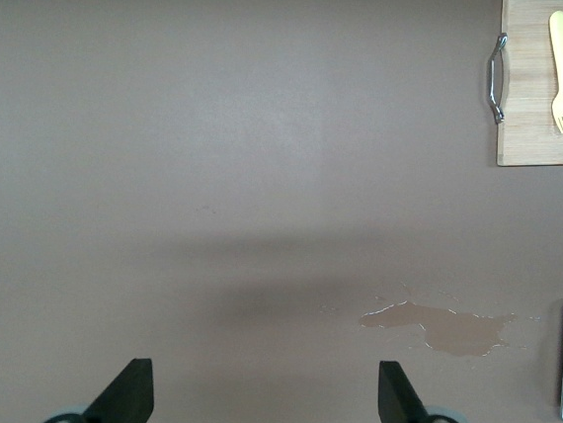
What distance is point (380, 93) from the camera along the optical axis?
0.528 metres

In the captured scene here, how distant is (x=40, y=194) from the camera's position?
539 mm

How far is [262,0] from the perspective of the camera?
20.24 inches

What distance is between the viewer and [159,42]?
0.518 m

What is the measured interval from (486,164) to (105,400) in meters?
0.562

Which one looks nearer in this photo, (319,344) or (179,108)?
(179,108)

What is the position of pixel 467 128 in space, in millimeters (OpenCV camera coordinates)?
(262, -116, 534)

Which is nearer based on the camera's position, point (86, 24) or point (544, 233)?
point (86, 24)

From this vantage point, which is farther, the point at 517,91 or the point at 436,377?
the point at 436,377

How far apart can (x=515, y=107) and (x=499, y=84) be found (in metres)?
0.039

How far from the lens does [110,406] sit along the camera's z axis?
0.379 ft

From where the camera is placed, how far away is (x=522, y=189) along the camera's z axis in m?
0.543

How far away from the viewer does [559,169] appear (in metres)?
0.540

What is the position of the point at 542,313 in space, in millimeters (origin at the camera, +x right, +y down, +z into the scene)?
(399, 156, 564)

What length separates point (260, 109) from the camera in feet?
1.735

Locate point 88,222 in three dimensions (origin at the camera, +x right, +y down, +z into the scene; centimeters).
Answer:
(-27.2, 1.6, 54.4)

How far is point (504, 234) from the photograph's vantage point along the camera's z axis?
550mm

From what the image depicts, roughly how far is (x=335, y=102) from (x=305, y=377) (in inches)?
15.95

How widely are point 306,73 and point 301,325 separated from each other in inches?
14.11

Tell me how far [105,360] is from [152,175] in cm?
28.5

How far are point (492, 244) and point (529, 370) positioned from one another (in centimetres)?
21.4
